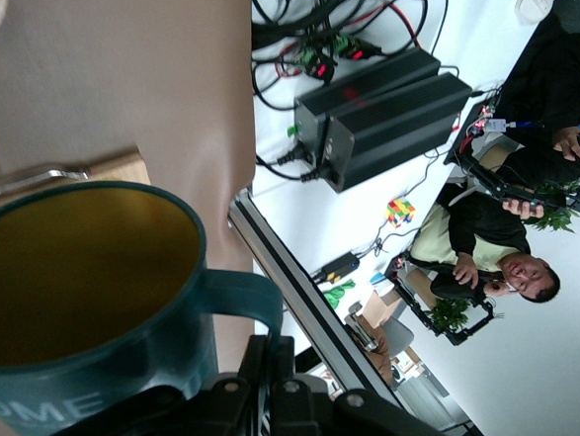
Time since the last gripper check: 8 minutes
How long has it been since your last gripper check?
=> It has been 8 minutes since the last gripper check.
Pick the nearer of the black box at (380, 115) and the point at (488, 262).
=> black box
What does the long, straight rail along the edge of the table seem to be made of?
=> It seems to be made of metal, probably aluminium.
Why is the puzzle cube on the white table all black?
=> It isn't; it's multicoloured.
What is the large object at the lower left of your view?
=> A teal mug
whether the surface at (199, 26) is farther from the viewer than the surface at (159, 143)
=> no
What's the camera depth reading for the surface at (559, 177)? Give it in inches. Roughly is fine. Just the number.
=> 53
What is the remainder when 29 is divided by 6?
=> 5
